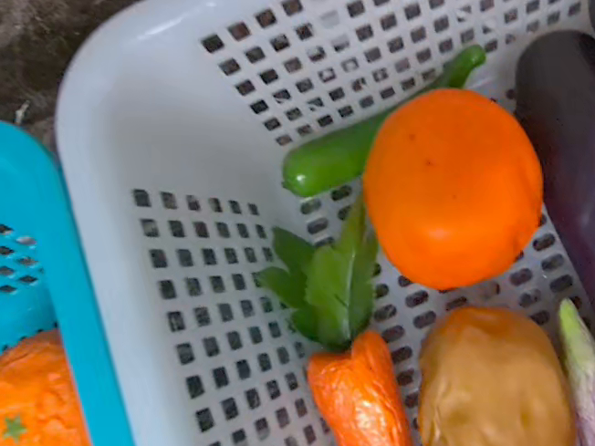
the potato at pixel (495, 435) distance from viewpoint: 20.9 centimeters
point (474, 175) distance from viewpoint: 21.0 centimeters
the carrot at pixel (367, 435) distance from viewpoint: 24.3 centimeters
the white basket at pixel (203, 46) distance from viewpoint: 22.6 centimeters
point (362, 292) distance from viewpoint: 26.1 centimeters
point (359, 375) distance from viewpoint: 24.3 centimeters
